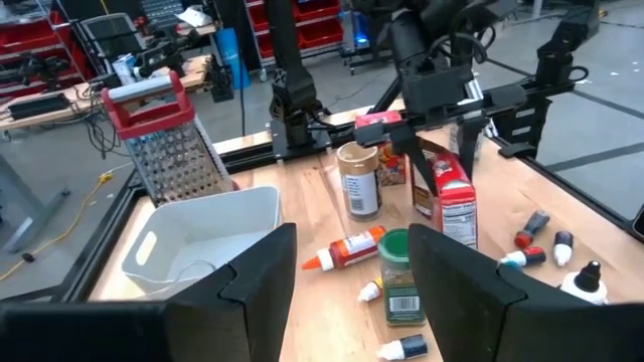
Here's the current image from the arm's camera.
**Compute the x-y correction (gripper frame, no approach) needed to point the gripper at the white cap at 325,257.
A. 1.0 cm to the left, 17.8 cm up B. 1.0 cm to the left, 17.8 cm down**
B.

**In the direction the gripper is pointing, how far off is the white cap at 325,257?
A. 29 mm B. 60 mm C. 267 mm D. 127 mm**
C.

